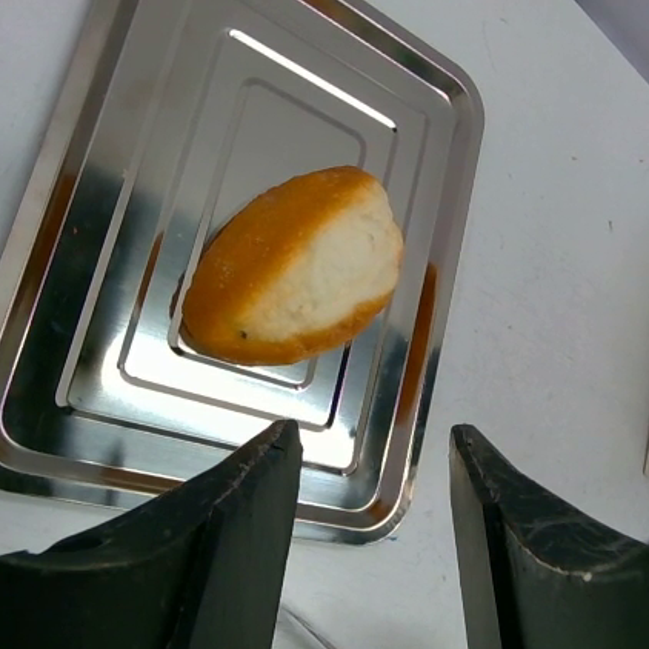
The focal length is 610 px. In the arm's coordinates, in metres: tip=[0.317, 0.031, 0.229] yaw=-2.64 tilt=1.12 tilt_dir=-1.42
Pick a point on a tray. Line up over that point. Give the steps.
Tray: at (199, 100)
Where the gripper would land: (157, 441)
Offset right in the picture ≈ 0.012 m
Offset up in the picture ≈ 0.199 m
Picture right, in the arm's axes = (cos(yaw), sin(yaw)) = (cos(-2.64), sin(-2.64)) = (-0.877, -0.481)
Picture up, in the arm's axes = (-sin(yaw), cos(yaw)) = (0.481, -0.877)
Move = offset right * picture right + offset up * picture up = 0.012 * (-0.877, -0.481) + 0.199 * (0.481, -0.877) = (0.085, -0.180) m
New position = tip + move = (0.317, 0.031) + (0.085, -0.180) = (0.402, -0.149) m
Length of the move = sqrt(0.085^2 + (-0.180)^2) = 0.199 m
Lined up already (within 0.02 m)? 0.199 >= 0.02, so no
